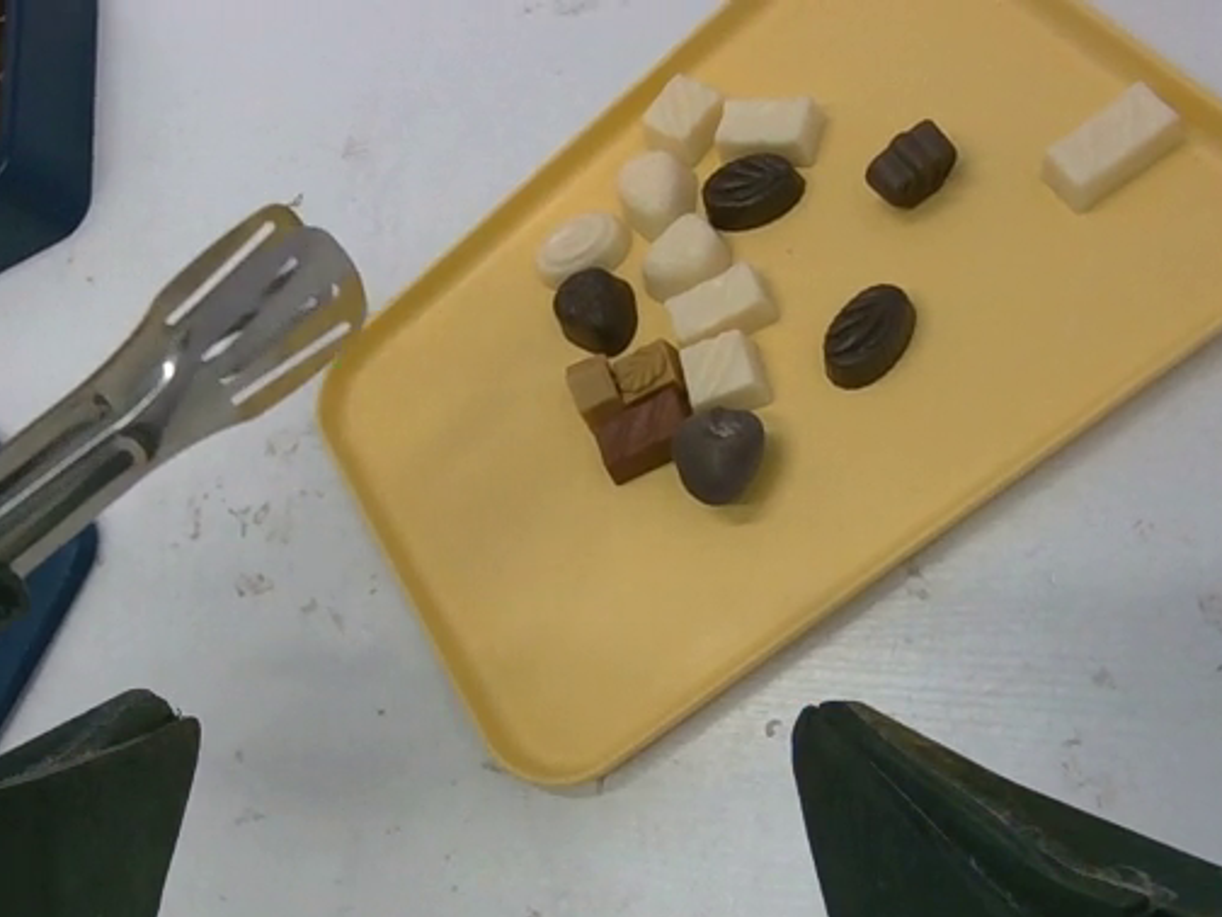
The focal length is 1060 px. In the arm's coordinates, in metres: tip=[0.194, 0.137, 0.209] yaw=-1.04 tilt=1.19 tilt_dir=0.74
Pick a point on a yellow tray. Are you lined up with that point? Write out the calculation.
Yellow tray: at (604, 595)
Going straight down, the gripper lands at: (812, 796)
Offset right in the image ≈ -0.068 m
Offset up in the image ≈ 0.074 m
Image right, in the arm's axes = (cos(yaw), sin(yaw)) = (cos(-1.04), sin(-1.04)) = (0.506, -0.862)
Image up, in the arm's axes = (-sin(yaw), cos(yaw)) = (0.862, 0.506)
Move = offset right * image right + offset up * image up = -0.068 * (0.506, -0.862) + 0.074 * (0.862, 0.506) = (0.029, 0.096) m
Target = tip + move = (0.194, 0.137) + (0.029, 0.096) = (0.223, 0.233) m
Length of the move = sqrt(0.029^2 + 0.096^2) = 0.100 m
Lined up (within 0.02 m)? 0.100 >= 0.02, so no
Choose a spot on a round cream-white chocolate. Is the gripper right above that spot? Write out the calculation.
Round cream-white chocolate: at (590, 241)
Going straight down, the gripper lands at: (812, 796)
Offset right in the image ≈ -0.066 m
Offset up in the image ≈ 0.212 m
Image right, in the arm's axes = (cos(yaw), sin(yaw)) = (cos(-1.04), sin(-1.04)) = (0.506, -0.862)
Image up, in the arm's axes = (-sin(yaw), cos(yaw)) = (0.862, 0.506)
Move = offset right * image right + offset up * image up = -0.066 * (0.506, -0.862) + 0.212 * (0.862, 0.506) = (0.149, 0.164) m
Target = tip + move = (0.194, 0.137) + (0.149, 0.164) = (0.343, 0.301) m
Length of the move = sqrt(0.149^2 + 0.164^2) = 0.222 m
Lined up (within 0.02 m)? 0.222 >= 0.02, so no
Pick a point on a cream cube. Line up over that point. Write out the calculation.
Cream cube: at (718, 362)
Going straight down, the gripper lands at: (812, 796)
Offset right in the image ≈ -0.018 m
Offset up in the image ≈ 0.147 m
Image right, in the arm's axes = (cos(yaw), sin(yaw)) = (cos(-1.04), sin(-1.04)) = (0.506, -0.862)
Image up, in the arm's axes = (-sin(yaw), cos(yaw)) = (0.862, 0.506)
Move = offset right * image right + offset up * image up = -0.018 * (0.506, -0.862) + 0.147 * (0.862, 0.506) = (0.118, 0.090) m
Target = tip + move = (0.194, 0.137) + (0.118, 0.090) = (0.312, 0.227) m
Length of the move = sqrt(0.118^2 + 0.090^2) = 0.148 m
Already lined up (within 0.02 m)? 0.148 >= 0.02, so no
